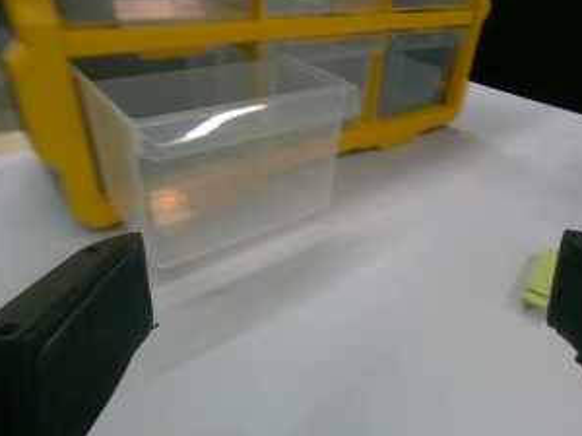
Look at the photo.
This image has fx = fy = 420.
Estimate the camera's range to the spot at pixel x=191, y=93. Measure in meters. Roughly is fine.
0.25

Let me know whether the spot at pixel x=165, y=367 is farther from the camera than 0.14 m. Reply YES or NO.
YES.

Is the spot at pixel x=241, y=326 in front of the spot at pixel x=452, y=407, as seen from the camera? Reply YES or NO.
NO.

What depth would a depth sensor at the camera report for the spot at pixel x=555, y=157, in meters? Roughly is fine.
0.41

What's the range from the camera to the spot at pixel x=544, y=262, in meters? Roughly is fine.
0.26

